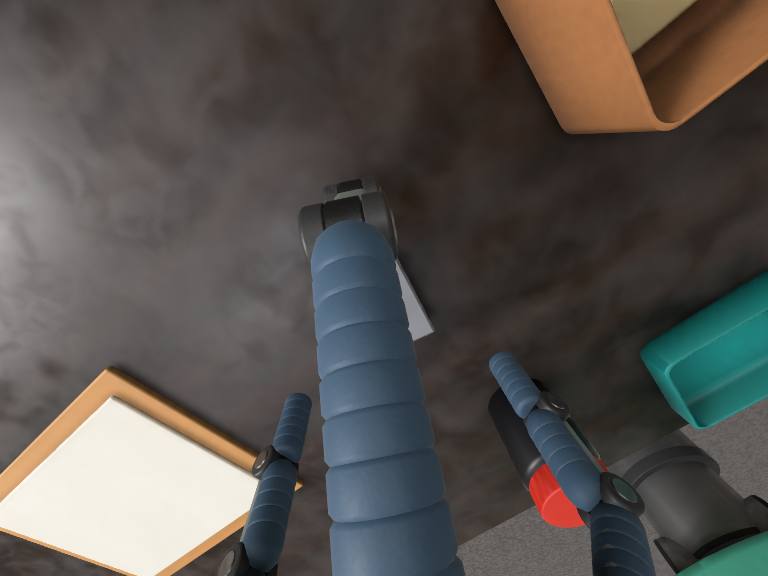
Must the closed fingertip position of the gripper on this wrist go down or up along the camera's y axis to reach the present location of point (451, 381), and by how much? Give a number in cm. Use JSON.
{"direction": "down", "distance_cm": 4.9}

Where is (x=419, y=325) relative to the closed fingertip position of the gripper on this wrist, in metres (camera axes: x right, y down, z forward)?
(0.021, 0.000, 0.029)

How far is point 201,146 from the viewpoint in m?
0.165

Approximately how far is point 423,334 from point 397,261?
5.4cm

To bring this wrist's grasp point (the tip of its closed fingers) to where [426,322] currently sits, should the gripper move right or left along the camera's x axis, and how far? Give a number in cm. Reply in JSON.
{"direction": "right", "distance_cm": 2.5}

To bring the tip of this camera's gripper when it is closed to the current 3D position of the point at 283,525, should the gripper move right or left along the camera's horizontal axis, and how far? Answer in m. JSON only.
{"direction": "left", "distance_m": 0.043}

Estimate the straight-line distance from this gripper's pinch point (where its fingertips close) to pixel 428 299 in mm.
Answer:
50

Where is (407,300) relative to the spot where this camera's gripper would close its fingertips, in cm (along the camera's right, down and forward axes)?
(1.2, -1.7, 2.0)

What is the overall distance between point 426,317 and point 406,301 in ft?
0.059

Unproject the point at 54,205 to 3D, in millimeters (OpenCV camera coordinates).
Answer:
(-180, -45, 171)

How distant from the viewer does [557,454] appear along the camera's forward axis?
0.127 metres

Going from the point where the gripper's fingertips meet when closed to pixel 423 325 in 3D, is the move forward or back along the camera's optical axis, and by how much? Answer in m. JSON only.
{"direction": "forward", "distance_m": 0.029}

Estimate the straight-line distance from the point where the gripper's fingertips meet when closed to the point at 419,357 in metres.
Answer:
0.069

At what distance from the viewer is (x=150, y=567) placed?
303 mm

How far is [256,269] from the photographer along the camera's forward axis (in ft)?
0.640

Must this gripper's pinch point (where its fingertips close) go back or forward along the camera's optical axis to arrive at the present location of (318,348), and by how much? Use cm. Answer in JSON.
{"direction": "back", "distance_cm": 12.5}

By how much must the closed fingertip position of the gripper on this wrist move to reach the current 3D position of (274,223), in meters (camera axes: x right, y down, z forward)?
(-0.067, -0.062, 0.010)

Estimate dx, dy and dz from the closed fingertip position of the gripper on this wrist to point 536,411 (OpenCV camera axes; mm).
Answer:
(68, 33, -29)

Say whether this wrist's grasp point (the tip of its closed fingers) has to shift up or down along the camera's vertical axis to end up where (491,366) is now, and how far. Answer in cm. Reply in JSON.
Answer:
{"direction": "down", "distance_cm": 2.1}
